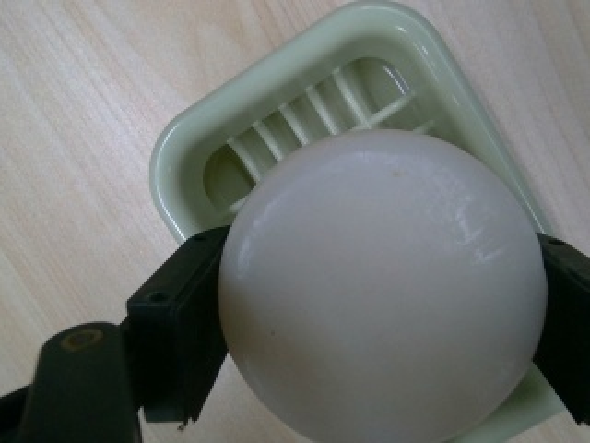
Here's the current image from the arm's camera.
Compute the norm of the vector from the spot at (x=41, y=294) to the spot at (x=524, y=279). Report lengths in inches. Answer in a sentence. The spot at (x=41, y=294) and the spot at (x=524, y=279) are 6.2 in apart.
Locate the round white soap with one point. (x=375, y=240)
